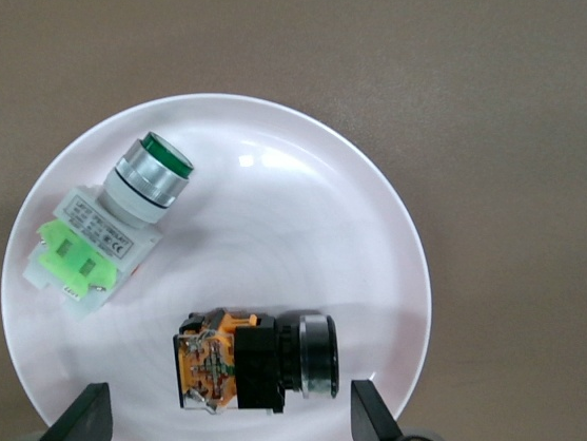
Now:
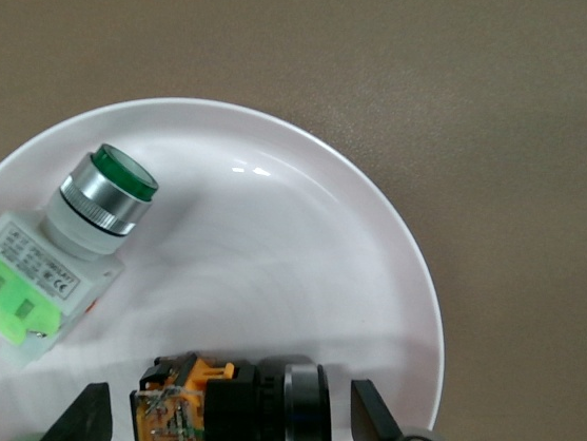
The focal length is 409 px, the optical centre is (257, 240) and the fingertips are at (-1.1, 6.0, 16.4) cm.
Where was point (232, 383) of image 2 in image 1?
[256, 328]
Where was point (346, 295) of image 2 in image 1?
[350, 259]
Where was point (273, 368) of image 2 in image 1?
[289, 320]
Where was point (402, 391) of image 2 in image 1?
[395, 341]
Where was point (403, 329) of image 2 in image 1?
[397, 289]
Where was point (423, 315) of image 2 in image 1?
[414, 279]
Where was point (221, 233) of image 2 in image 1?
[246, 207]
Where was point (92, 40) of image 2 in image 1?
[135, 45]
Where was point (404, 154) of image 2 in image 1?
[398, 139]
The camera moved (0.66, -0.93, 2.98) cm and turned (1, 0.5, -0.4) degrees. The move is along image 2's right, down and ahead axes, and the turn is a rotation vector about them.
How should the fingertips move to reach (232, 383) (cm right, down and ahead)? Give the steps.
In image 1: (256, 328)
Lens distortion: small
Corrected for the turn = (256, 328) rotated by (-1, -0.5, 0.4) degrees = (252, 335)
Disparity in y = 335 − 383 = -48 px
Pixels from centre = 335 − 240 = 95 px
Depth = (focal length × move down − pixels from centre × move ahead) / disparity = (409 × (-0.93) − 95 × 2.98) / (-48) = (-380.37 − 283.1) / (-48) = -663.47 / (-48) = 13.8 cm
Right of the camera = (x − centre x) × depth / focal length = (232 − 257) × 13.8 / 409 = -0.8 cm
Down from the camera = (y − centre y) × depth / focal length = (383 − 240) × 13.8 / 409 = 4.8 cm
Offset = (right, down, depth) − fingertips = (-0.8, 4.8, 13.8) − (-1.1, 6.0, 16.4) = (0.3, -1.2, -2.6) cm
Between the fingers? maybe
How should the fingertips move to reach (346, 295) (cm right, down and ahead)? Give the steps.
In image 1: (350, 259)
Lens distortion: small
Corrected for the turn = (350, 259) rotated by (-1, -0.5, 0.4) degrees = (346, 267)
Disparity in y = 267 − 295 = -28 px
Pixels from centre = 267 − 240 = 27 px
Depth = (focal length × move down − pixels from centre × move ahead) / disparity = (409 × (-0.93) − 27 × 2.98) / (-28) = (-380.37 − 80.46) / (-28) = -460.83 / (-28) = 16.5 cm
Right of the camera = (x − centre x) × depth / focal length = (346 − 257) × 16.5 / 409 = 3.6 cm
Down from the camera = (y − centre y) × depth / focal length = (295 − 240) × 16.5 / 409 = 2.2 cm
Offset = (right, down, depth) − fingertips = (3.6, 2.2, 16.5) − (-1.1, 6.0, 16.4) = (4.7, -3.8, 0.1) cm
Between the fingers? no
